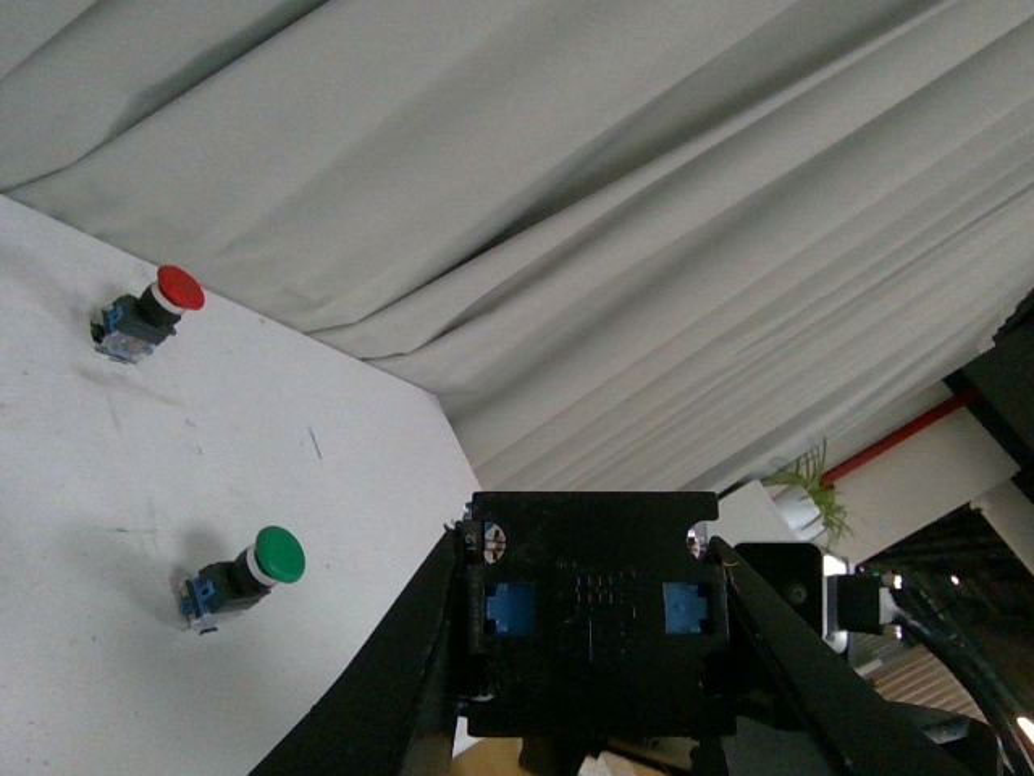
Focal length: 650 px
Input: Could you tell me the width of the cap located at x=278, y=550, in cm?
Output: 3.8 cm
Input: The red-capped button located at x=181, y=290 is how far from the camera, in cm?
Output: 45.9 cm
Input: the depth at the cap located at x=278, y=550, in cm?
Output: 39.3 cm
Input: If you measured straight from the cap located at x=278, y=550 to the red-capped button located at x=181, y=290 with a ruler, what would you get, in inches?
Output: 8.1 in
